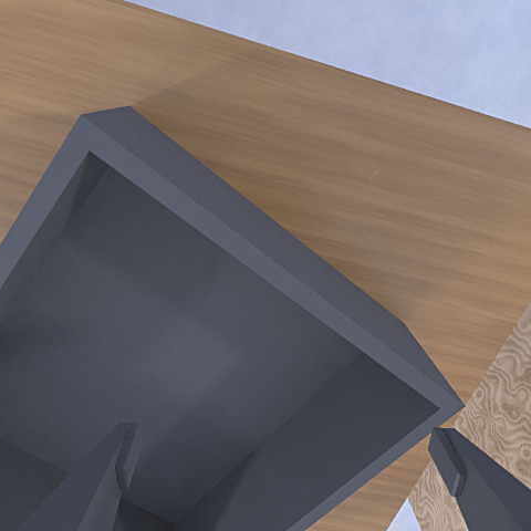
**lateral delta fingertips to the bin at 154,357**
It's 5.7 centimetres left.

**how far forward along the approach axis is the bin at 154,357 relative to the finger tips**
The bin at 154,357 is 8.7 centimetres ahead.

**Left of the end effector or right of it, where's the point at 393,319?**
Right.

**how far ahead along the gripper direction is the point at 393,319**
Still 8.5 centimetres.

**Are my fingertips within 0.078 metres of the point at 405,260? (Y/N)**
N

